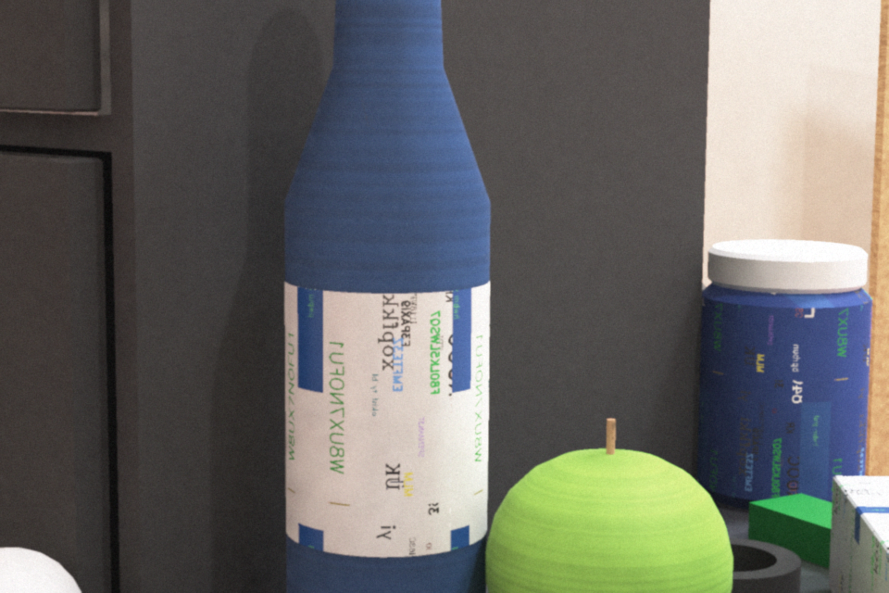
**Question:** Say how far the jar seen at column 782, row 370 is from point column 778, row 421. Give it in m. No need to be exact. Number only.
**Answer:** 0.02

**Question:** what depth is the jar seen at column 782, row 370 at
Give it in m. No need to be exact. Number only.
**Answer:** 0.67

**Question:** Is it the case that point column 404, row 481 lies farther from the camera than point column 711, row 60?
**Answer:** No

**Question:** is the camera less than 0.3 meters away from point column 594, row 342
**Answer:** No

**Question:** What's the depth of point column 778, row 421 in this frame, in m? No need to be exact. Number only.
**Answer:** 0.67

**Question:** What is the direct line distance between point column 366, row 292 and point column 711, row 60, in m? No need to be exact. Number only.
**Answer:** 3.12

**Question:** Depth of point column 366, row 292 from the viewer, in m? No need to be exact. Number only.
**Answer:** 0.47

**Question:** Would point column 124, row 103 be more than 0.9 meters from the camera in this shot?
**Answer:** No

